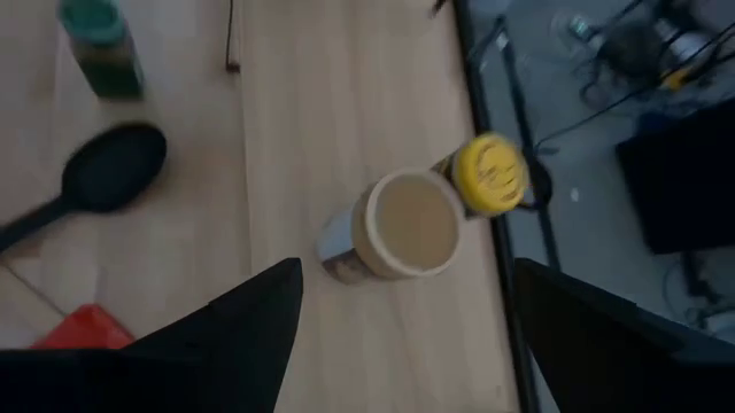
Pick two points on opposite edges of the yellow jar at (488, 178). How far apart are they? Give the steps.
Actual size: about 5.0 cm
Endpoints: (465, 144), (511, 211)
Size in pixels = sqrt((511 - 465)^2 + (211 - 144)^2) = 81 px
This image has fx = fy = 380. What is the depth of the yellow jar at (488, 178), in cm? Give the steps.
Depth = focal length * actual size / size in pixels = 380 * 5.0 / 81 = 23.5 cm
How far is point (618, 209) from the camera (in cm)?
183.6
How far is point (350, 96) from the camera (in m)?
0.333
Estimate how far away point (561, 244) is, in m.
1.635
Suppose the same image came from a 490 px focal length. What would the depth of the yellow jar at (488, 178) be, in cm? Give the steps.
Depth = focal length * actual size / size in pixels = 490 * 5.0 / 81 = 30.2 cm
